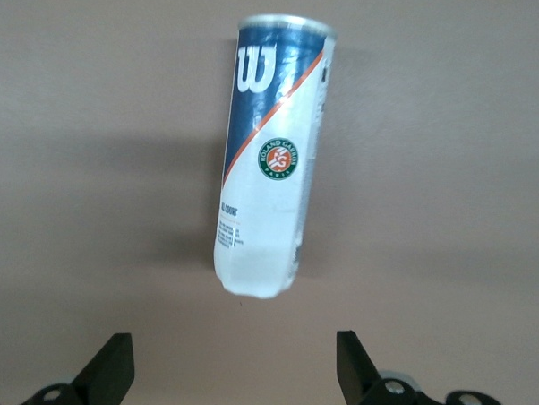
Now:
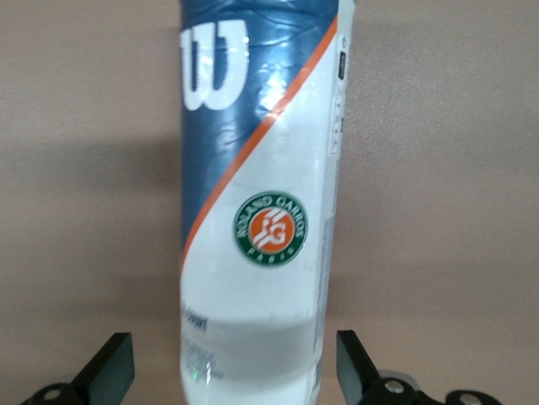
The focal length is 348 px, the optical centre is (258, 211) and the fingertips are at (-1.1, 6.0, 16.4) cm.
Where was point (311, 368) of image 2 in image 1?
[293, 247]
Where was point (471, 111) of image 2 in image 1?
[408, 108]
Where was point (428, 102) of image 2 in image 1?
[381, 100]
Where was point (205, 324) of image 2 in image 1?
[236, 212]
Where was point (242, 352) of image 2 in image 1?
[255, 228]
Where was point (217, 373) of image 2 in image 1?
[240, 241]
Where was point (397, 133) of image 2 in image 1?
[360, 118]
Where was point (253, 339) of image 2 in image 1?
[262, 220]
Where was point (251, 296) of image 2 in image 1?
[264, 195]
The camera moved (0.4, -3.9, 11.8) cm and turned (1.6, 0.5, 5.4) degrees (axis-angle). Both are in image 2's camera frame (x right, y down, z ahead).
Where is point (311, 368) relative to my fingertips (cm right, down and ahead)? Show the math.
Same point in image 1: (293, 247)
Lens distortion: small
Without the rotation = (293, 247) rotated by (-1.6, -0.5, -5.4) degrees = (294, 253)
Shift in y = 253 - 368 = -115 px
Pixels from centre = 253 - 211 = 42 px
Depth = (focal length · move down - pixels from centre · move ahead) / shift = (348 · (-3.9) - 42 · 11.8) / (-115) = (-1357.2 - 495.6) / (-115) = -1852.8 / (-115) = 16.1 cm
Right of the camera = (x - centre x) · depth / focal length = (311 - 258) · 16.1 / 348 = 2.5 cm
Down from the camera = (y - centre y) · depth / focal length = (368 - 211) · 16.1 / 348 = 7.3 cm
From the fingertips = (right, down, depth) - fingertips = (2.5, 7.3, 16.1) - (-1.1, 6.0, 16.4) = (3.6, 1.3, -0.3) cm
If I closed now, would that point be between the fingertips? maybe
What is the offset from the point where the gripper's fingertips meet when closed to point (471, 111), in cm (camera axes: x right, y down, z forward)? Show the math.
Same point in image 1: (408, 108)
Lens distortion: small
Without the rotation = (408, 108) rotated by (-1.6, -0.5, -5.4) degrees = (393, 106)
Shift in x = 393 - 471 = -78 px
Pixels from centre = 393 - 258 = 135 px
Depth = (focal length · move right - pixels from centre · move ahead) / shift = (348 · 0.4 - 135 · 11.8) / (-78) = (139.2 - 1593) / (-78) = -1453.8 / (-78) = 18.6 cm
Right of the camera ≈ 11.6 cm
Down from the camera ≈ -5.4 cm
From the fingertips = (right, down, depth) - fingertips = (11.6, -5.4, 18.6) - (-1.1, 6.0, 16.4) = (12.7, -11.4, 2.2) cm
If I closed now, would that point be between the fingertips? no
